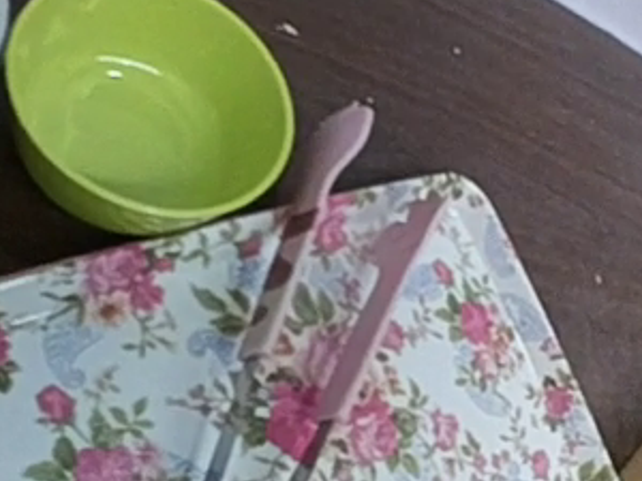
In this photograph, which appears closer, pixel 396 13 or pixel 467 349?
pixel 467 349

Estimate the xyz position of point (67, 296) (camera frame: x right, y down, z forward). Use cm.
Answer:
(-9.0, 1.9, 24.5)

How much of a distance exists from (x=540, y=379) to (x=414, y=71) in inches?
7.85

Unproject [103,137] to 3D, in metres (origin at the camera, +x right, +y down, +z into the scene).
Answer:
(-0.088, -0.043, 0.283)

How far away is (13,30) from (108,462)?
0.15 metres

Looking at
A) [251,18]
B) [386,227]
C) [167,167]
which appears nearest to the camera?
[167,167]

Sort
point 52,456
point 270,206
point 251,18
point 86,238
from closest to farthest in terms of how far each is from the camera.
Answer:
point 52,456 → point 86,238 → point 270,206 → point 251,18

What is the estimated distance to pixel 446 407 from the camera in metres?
0.32

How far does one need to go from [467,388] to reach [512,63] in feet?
0.92

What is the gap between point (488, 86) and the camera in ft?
1.57

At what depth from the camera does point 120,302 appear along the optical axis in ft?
0.85

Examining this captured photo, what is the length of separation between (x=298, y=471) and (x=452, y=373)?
107 mm

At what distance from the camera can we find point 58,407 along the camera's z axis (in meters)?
0.23

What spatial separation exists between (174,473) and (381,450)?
93mm

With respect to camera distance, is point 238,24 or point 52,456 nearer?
point 52,456

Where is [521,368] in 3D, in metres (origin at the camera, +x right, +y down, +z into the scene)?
(0.105, 0.066, 0.362)

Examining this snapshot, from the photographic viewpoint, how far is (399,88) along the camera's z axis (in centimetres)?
41.9

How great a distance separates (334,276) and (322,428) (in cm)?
7.9

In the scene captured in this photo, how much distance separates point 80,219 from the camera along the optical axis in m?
0.27

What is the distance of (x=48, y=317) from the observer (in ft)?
0.79

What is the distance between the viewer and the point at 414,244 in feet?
1.03

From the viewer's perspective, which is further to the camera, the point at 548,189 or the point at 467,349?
the point at 548,189

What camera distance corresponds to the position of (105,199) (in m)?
0.23
